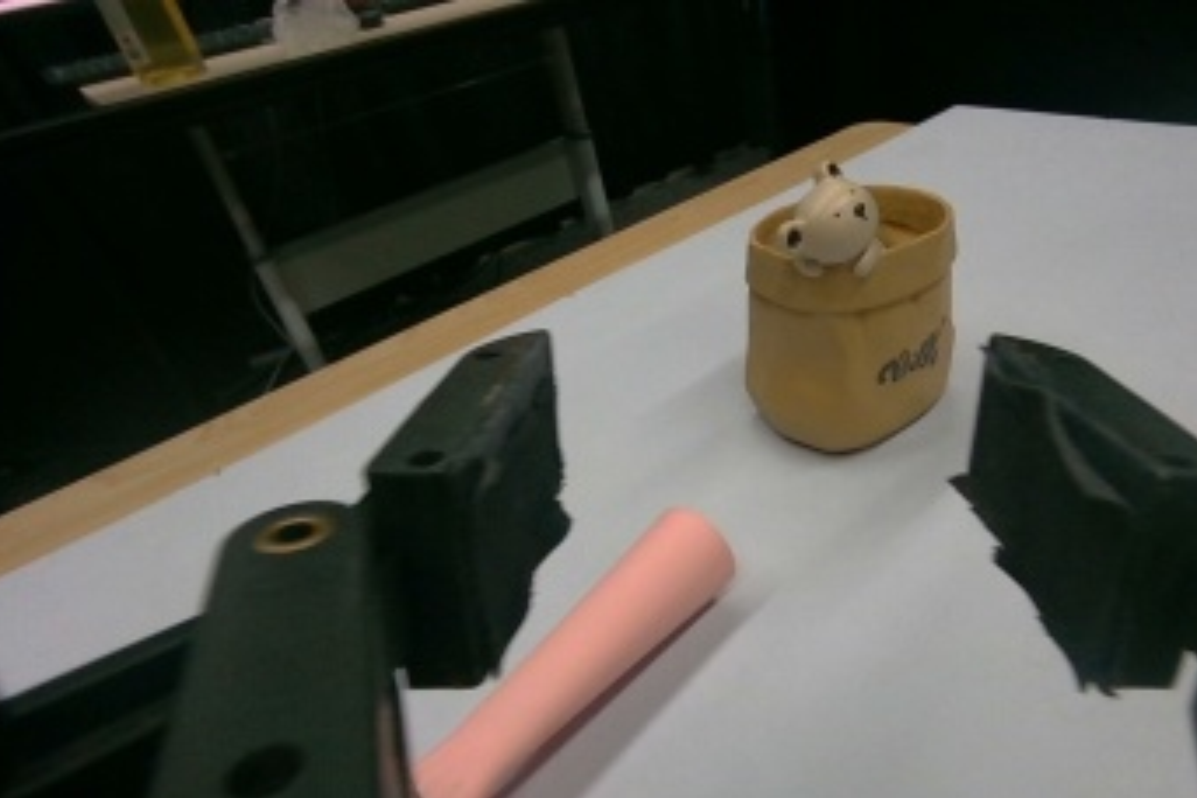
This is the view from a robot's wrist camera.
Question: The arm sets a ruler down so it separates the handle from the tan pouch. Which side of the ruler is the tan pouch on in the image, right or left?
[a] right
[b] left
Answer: [a] right

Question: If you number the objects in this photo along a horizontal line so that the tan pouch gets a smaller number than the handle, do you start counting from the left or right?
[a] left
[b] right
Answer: [b] right

